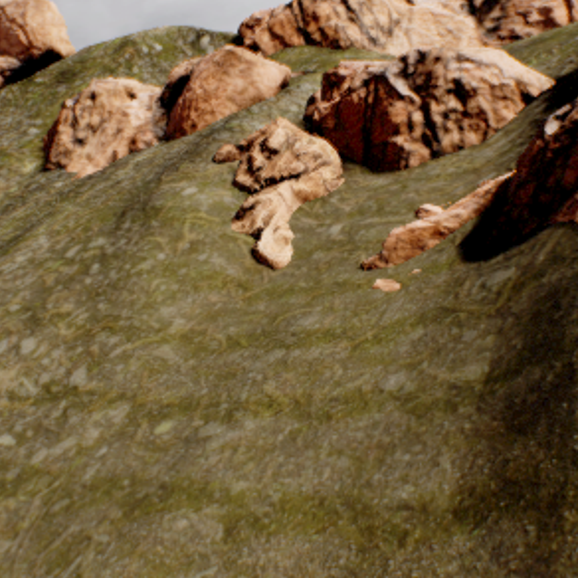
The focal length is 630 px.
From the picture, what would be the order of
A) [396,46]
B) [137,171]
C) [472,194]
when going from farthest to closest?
[396,46] > [137,171] > [472,194]

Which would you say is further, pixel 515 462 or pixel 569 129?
pixel 569 129

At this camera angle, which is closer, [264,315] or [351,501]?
[351,501]

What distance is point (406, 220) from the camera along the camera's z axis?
2453 cm

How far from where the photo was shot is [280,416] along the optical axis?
15.6 meters

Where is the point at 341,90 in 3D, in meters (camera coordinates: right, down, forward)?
(3.01, -11.57, 35.45)

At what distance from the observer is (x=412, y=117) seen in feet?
102

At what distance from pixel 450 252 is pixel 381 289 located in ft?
8.03

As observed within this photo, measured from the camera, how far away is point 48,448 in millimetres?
18796

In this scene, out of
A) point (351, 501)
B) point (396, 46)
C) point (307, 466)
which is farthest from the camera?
point (396, 46)

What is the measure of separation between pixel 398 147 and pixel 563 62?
12048 mm

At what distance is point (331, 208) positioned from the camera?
28.7 m

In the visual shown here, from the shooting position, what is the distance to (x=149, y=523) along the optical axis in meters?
13.7

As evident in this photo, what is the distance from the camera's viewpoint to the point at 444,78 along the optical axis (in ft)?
100

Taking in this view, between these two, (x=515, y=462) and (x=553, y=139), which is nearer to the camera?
(x=515, y=462)

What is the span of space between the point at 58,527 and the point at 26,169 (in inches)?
1687

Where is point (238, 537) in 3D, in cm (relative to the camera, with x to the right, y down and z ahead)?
(-96, 459, 1244)

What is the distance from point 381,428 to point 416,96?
22.0 m

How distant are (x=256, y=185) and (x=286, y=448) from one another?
17692mm

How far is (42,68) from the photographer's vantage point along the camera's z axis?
7672cm

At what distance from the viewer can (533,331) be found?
12968 millimetres

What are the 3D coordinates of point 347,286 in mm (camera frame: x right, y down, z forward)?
(1929, -213, 21114)

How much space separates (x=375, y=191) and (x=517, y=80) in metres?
9.27
